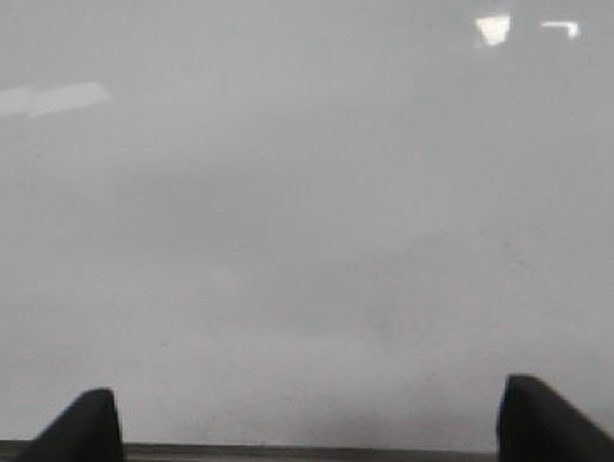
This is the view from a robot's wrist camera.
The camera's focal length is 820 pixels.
how far is the point at (160, 279) from the point at (249, 316) in real life
Measure in millimetres. No need to be exact. Leave out the unit.
26
i need the depth for the point at (20, 21)
Measure in millimetres. No need to be exact. Leave out the unit.
210
Compute the depth of the board seen at (274, 172) in camera coordinates. Measure in millimetres. No need to be exact. Leave out the unit. If something is missing from the image, reply "none".
198
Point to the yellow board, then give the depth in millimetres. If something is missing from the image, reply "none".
none
